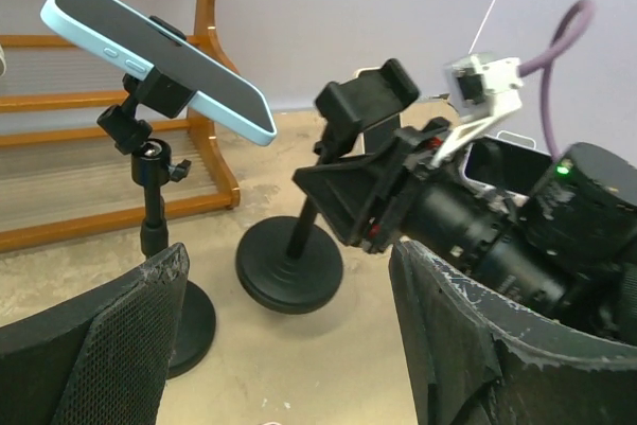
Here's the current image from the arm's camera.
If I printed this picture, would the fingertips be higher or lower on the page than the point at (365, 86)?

Lower

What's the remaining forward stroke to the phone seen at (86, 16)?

Approx. 14.5 cm

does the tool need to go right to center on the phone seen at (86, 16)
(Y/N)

N

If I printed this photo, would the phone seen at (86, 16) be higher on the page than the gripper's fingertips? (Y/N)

Y

